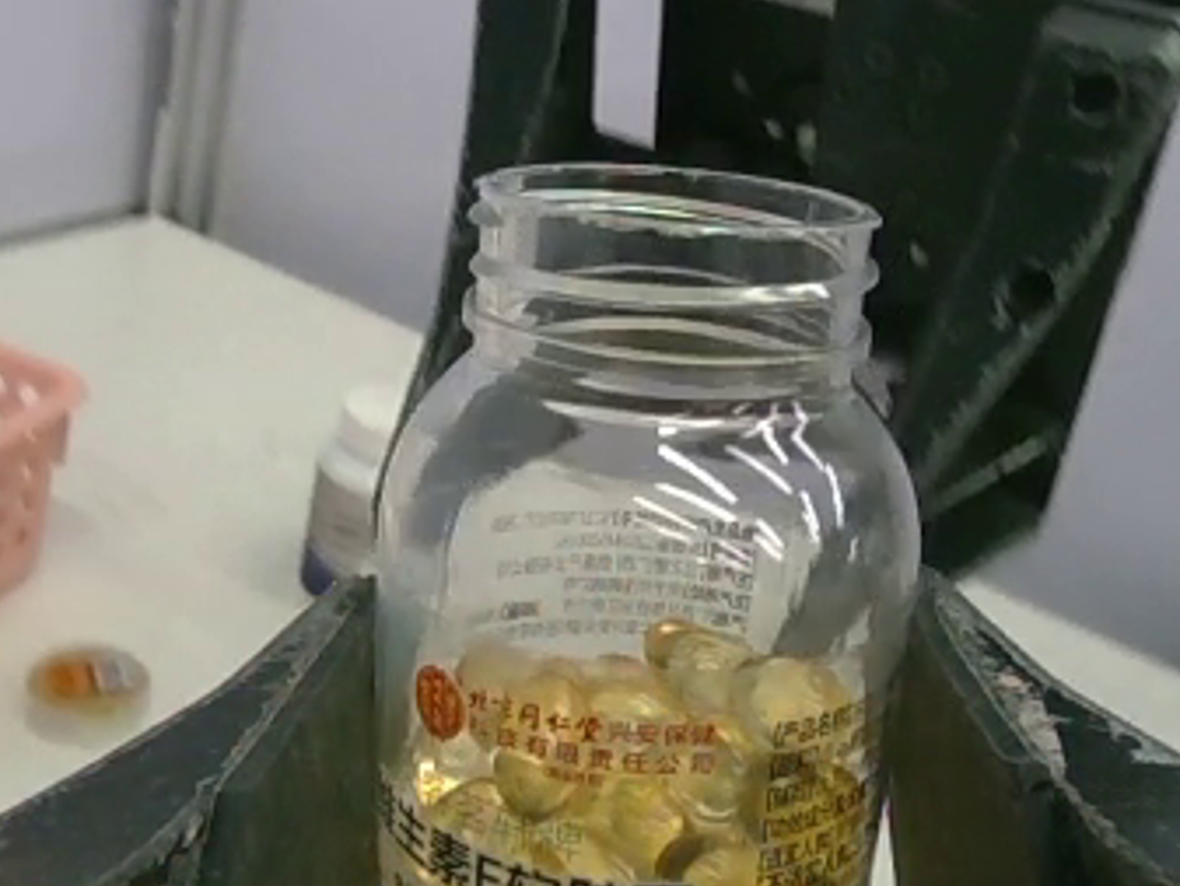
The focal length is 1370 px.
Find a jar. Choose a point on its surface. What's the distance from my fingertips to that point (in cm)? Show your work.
Where the fingertips would meet: pixel (640, 601), depth ≈ 14.9 cm
Jar: pixel (653, 530), depth ≈ 10.9 cm
Ahead = object depth - fingertip depth = 10.9 - 14.9 = -4.0 cm
Right of the fingertips ≈ 0.2 cm
Down from the fingertips ≈ -1.1 cm
Total distance = √(ahead² + right² + down²) = √((-4.0)² + 0.2² + (-1.1)²) = 4.2 cm
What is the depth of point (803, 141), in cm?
26.4
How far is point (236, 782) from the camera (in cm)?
8.9
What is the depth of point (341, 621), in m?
0.125
